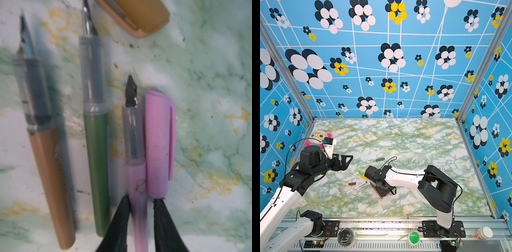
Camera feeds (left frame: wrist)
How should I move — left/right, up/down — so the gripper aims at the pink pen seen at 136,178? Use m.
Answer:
Left 0.001 meters; up 0.025 meters.
